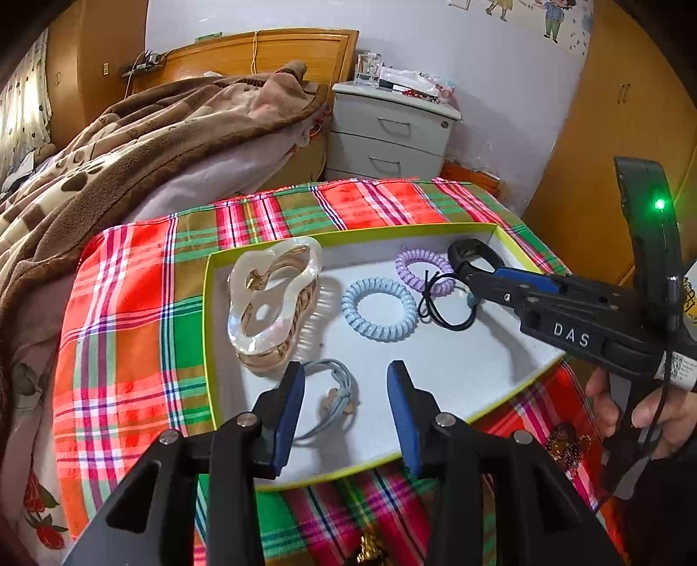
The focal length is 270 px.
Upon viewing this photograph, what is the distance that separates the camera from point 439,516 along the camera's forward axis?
0.043 m

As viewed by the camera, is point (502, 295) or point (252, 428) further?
point (502, 295)

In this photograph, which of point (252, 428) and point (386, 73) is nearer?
point (252, 428)

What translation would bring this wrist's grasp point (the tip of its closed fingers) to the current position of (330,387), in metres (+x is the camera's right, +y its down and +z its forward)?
(-0.008, 0.017, 0.020)

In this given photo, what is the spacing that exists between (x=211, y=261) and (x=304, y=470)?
0.468 ft

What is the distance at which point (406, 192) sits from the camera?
309mm

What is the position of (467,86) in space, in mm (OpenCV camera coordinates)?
(551, -955, 820)

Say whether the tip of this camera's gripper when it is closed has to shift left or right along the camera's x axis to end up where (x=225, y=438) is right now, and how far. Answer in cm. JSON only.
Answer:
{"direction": "left", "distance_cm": 3.5}

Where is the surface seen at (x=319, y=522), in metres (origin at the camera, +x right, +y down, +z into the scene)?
(-0.013, 0.114, 0.102)

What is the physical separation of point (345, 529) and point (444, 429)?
0.288ft

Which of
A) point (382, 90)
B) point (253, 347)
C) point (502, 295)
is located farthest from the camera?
point (382, 90)

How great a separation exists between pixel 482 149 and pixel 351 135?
0.711 meters

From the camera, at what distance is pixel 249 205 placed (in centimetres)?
25.8

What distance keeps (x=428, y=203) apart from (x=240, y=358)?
277mm

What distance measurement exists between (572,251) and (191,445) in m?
1.202

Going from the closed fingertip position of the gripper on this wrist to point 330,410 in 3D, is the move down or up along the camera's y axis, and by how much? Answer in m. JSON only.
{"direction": "down", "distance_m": 0.025}

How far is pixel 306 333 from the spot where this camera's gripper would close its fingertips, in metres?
0.050

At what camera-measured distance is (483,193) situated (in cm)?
37.4

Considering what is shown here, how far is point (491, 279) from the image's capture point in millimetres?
164

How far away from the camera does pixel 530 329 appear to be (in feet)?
0.368

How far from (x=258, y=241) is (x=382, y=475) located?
0.202 metres

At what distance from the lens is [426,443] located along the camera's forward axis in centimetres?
7.0

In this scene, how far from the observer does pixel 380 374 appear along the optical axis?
0.160 meters

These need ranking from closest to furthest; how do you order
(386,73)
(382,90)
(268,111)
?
1. (268,111)
2. (382,90)
3. (386,73)

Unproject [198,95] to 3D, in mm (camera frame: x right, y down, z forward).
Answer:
(-524, -731, 643)

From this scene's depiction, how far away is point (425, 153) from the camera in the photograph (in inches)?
29.11

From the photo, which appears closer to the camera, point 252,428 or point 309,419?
point 252,428
